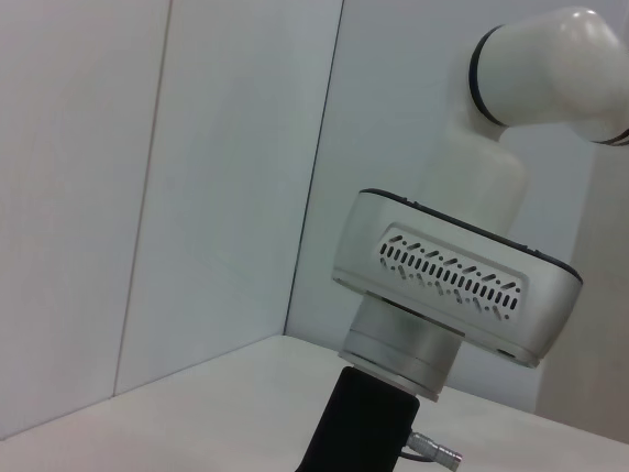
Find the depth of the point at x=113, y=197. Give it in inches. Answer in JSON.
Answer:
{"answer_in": 25.1}
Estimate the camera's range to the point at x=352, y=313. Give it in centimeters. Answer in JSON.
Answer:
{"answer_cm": 102.3}
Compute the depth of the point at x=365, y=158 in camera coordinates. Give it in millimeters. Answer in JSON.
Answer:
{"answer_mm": 1005}
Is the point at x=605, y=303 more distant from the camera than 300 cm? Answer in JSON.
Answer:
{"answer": false}
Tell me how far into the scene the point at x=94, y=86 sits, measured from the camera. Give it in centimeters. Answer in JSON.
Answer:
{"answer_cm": 58.4}
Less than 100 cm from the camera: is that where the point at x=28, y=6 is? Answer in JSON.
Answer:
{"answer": true}
